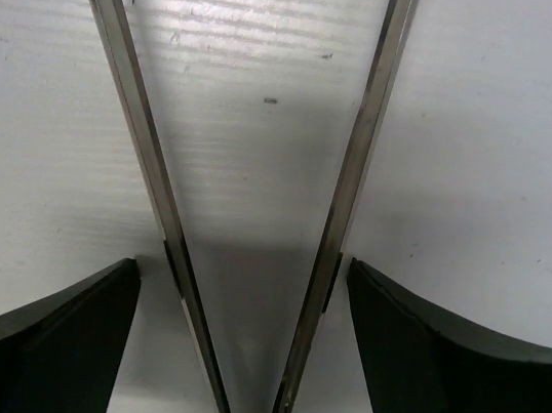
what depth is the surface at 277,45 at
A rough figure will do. Roughly 128 mm.
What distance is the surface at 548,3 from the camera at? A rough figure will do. Roughly 127 mm.
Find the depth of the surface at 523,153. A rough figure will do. Roughly 141 mm.
